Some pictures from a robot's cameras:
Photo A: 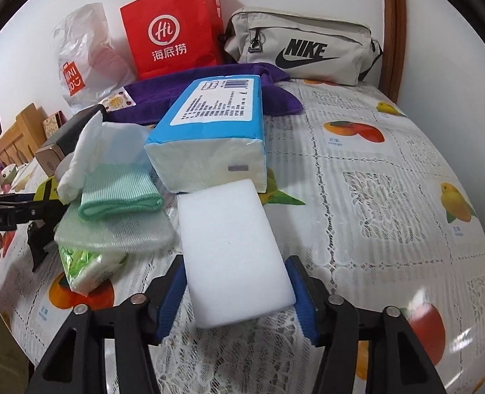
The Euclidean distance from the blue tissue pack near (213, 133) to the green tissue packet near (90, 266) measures 12.9 cm.
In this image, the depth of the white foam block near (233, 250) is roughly 10.7 cm.
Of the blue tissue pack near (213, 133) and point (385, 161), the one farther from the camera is point (385, 161).
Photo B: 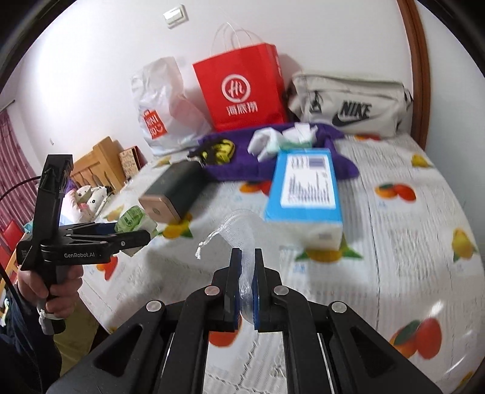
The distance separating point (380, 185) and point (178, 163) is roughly 39.3 cm.
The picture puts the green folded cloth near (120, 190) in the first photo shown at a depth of 14.1 cm.
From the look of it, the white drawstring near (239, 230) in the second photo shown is 16.0 cm from the camera.
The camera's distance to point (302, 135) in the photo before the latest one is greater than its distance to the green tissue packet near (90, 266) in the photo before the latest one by 11.6 cm.
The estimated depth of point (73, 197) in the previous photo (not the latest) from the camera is 12.6 cm.
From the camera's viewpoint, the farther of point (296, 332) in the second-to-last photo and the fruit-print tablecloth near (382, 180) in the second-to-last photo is the fruit-print tablecloth near (382, 180) in the second-to-last photo.
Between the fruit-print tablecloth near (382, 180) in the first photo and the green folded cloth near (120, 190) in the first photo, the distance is 23.7 cm.
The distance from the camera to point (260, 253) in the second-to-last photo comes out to 10.5 cm.
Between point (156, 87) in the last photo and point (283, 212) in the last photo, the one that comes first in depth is point (283, 212) in the last photo.
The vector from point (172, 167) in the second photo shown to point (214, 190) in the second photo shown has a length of 10.4 cm.
